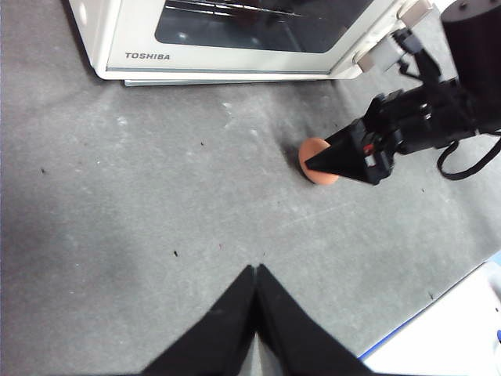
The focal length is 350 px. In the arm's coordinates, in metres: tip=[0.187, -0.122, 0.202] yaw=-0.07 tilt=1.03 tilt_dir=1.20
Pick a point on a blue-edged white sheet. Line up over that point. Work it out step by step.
Blue-edged white sheet: at (446, 330)
Spot straight below the gripper: (148, 359)
Error right in the picture ~ 0.341 m
Error up in the picture ~ 0.054 m
Picture right, in the arm's axes = (cos(yaw), sin(yaw)) = (cos(-0.07), sin(-0.07)) = (0.998, -0.070)
Picture up, in the arm's axes = (-sin(yaw), cos(yaw)) = (0.070, 0.998)
Move = error right * picture right + error up * picture up = 0.341 * (0.998, -0.070) + 0.054 * (0.070, 0.998) = (0.344, 0.030) m
Target = tip + move = (0.187, -0.122) + (0.344, 0.030) = (0.531, -0.092) m
Length of the move = sqrt(0.344**2 + 0.030**2) = 0.345 m
Lined up before the move (within 0.02 m)? 0.345 >= 0.02, so no
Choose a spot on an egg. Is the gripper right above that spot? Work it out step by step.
Egg: at (307, 150)
Spot straight below the gripper: (148, 359)
Error right in the picture ~ 0.139 m
Error up in the picture ~ 0.224 m
Picture right, in the arm's axes = (cos(yaw), sin(yaw)) = (cos(-0.07), sin(-0.07)) = (0.998, -0.070)
Picture up, in the arm's axes = (-sin(yaw), cos(yaw)) = (0.070, 0.998)
Move = error right * picture right + error up * picture up = 0.139 * (0.998, -0.070) + 0.224 * (0.070, 0.998) = (0.154, 0.214) m
Target = tip + move = (0.187, -0.122) + (0.154, 0.214) = (0.341, 0.092) m
Length of the move = sqrt(0.154**2 + 0.214**2) = 0.264 m
Lined up (within 0.02 m)? 0.264 >= 0.02, so no
